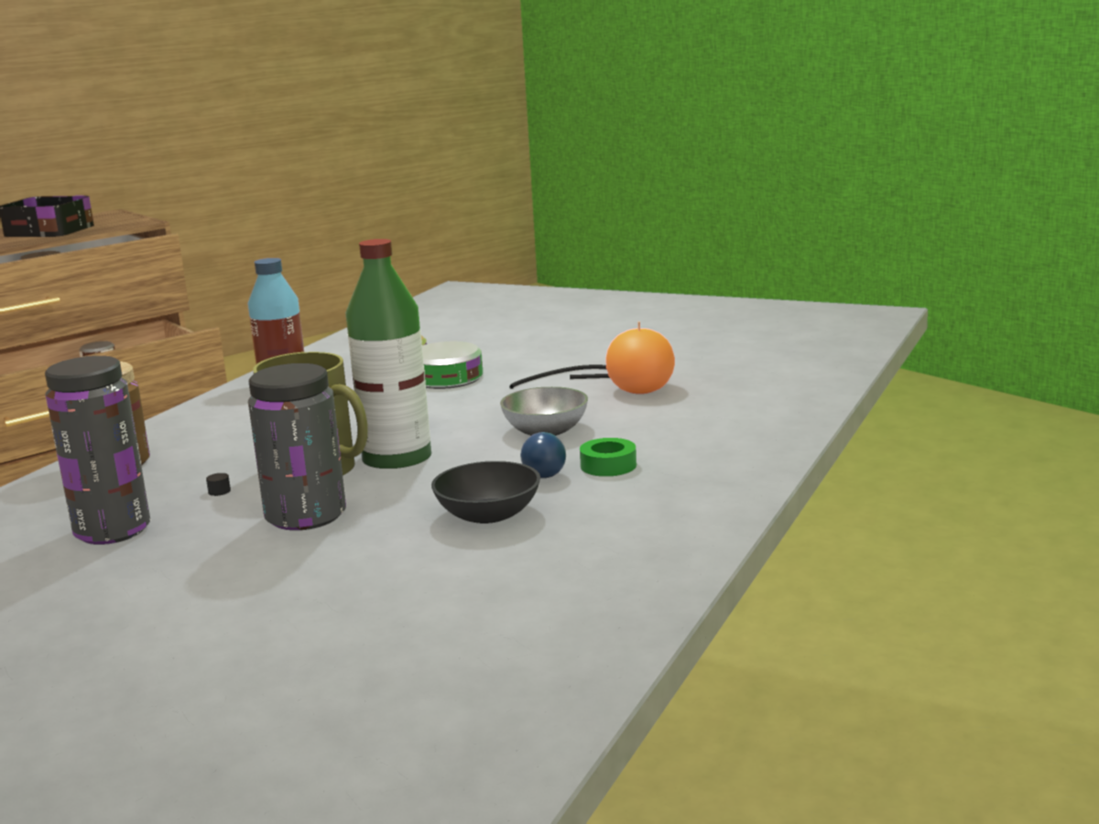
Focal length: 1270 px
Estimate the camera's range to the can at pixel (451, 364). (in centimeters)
Roughly 144.9 cm.
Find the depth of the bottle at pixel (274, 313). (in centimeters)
Roughly 143.8 cm.
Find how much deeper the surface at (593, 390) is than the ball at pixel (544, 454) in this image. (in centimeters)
Roughly 26.5 cm.
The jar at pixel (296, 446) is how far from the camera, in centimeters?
Roughly 107.1 cm.
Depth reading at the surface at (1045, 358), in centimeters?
Roughly 368.0 cm.
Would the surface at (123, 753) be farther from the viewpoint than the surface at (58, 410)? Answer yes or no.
No.
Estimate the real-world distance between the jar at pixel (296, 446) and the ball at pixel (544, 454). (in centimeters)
Roughly 22.7 cm.
